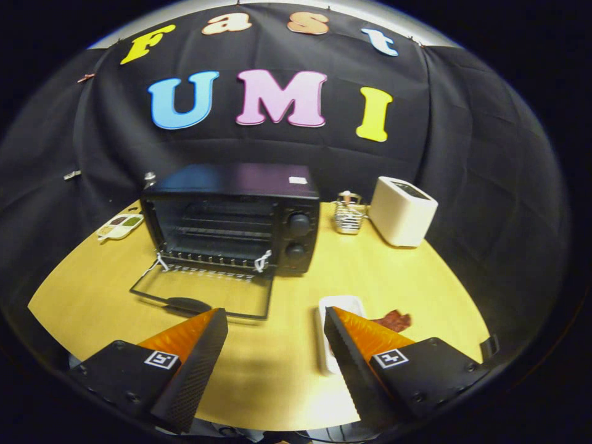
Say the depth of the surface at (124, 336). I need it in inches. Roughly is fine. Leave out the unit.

7

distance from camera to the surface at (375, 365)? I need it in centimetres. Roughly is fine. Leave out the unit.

6

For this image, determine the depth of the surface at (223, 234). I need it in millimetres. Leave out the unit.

442

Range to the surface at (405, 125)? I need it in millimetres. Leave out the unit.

750

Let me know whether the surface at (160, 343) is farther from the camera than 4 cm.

Yes.

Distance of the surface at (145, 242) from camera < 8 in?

No.

